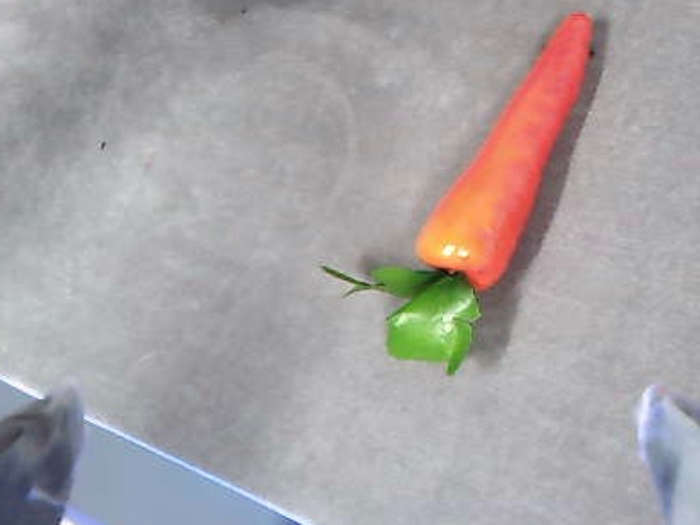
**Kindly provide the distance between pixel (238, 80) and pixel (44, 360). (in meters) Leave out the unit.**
0.200

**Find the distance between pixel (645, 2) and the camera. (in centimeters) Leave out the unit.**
38.5

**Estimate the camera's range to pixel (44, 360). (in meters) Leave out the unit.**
0.480

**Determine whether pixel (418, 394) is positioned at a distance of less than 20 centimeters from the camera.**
nope

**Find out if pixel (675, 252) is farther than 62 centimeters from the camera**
nope

